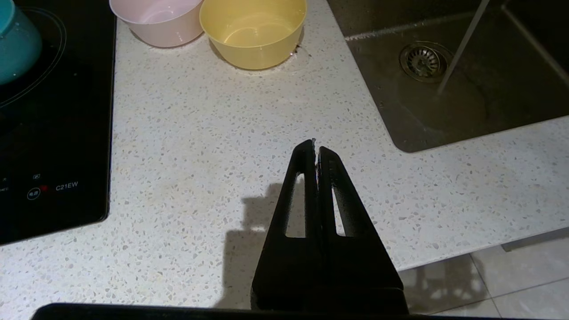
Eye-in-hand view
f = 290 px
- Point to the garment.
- I don't see any garment in this image.
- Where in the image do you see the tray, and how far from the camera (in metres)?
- The camera can't see the tray from here.
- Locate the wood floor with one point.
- I can't spot any wood floor.
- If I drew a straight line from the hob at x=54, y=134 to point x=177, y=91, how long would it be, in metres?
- 0.14 m
